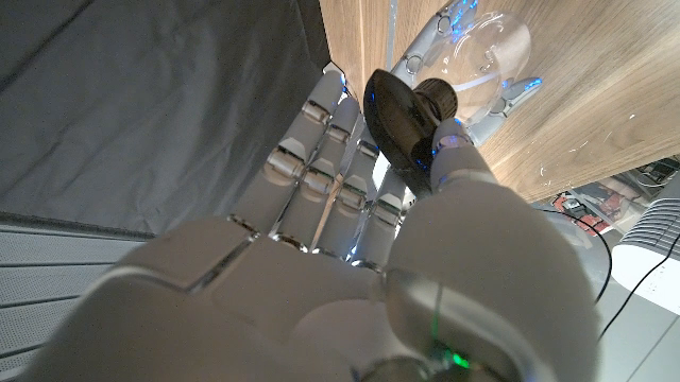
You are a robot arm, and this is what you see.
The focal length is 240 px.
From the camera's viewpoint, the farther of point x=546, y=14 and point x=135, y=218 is point x=135, y=218.
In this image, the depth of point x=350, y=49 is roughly 26.7 inches.
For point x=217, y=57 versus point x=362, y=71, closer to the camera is point x=217, y=57.
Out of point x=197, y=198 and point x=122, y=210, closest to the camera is point x=122, y=210.
